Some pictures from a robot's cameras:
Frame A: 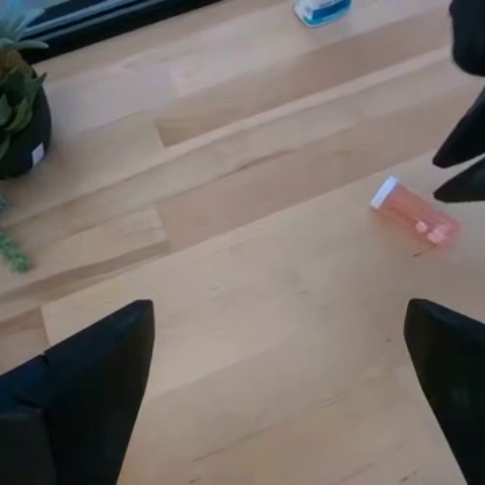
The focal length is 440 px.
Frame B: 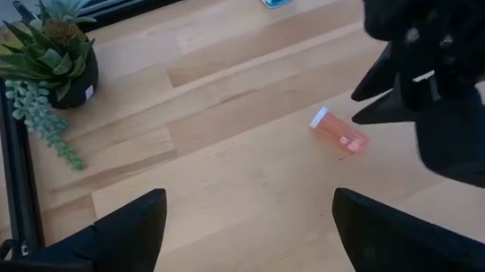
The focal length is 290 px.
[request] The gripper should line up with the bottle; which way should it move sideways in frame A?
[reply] right
